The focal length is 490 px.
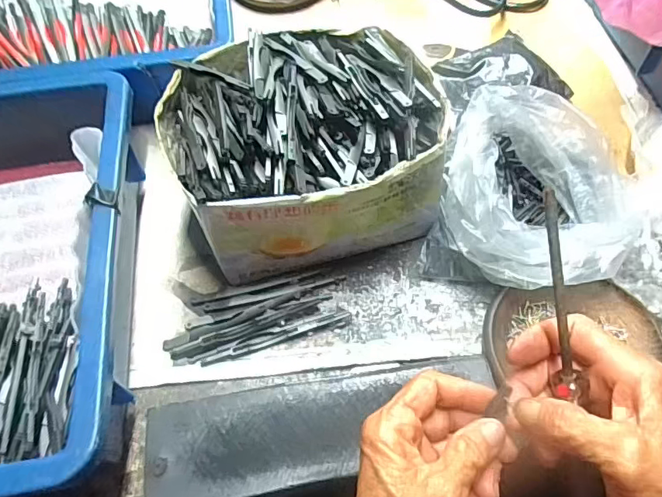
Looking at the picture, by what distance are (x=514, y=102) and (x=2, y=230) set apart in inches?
15.30

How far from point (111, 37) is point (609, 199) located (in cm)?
42.8

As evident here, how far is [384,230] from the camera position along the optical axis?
34.7 centimetres

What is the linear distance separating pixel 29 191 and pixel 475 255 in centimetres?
34.1

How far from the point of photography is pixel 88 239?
303mm

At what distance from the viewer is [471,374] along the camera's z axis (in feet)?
1.025

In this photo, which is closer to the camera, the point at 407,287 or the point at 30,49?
the point at 407,287

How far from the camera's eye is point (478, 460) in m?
0.238

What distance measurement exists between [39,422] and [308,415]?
15.8 centimetres

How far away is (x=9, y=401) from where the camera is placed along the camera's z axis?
12.05 inches

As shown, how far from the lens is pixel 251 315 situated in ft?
1.124

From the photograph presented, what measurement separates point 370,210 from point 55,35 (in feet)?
1.060

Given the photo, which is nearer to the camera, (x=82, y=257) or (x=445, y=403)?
(x=445, y=403)

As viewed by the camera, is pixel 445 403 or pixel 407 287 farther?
pixel 407 287

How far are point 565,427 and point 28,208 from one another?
15.65 inches

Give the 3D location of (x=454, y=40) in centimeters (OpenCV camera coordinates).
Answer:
(12.5, -20.9, 49.3)

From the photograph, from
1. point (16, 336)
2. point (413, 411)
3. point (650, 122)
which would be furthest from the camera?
point (650, 122)

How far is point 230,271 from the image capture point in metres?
0.348

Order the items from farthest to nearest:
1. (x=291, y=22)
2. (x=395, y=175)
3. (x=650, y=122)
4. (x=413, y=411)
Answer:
1. (x=291, y=22)
2. (x=650, y=122)
3. (x=395, y=175)
4. (x=413, y=411)

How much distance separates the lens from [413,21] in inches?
20.13

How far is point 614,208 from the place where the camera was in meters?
0.326

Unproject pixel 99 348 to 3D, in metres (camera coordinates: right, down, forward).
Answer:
(-0.122, 0.053, 0.267)

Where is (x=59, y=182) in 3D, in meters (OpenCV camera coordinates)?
(-0.214, -0.052, 0.401)
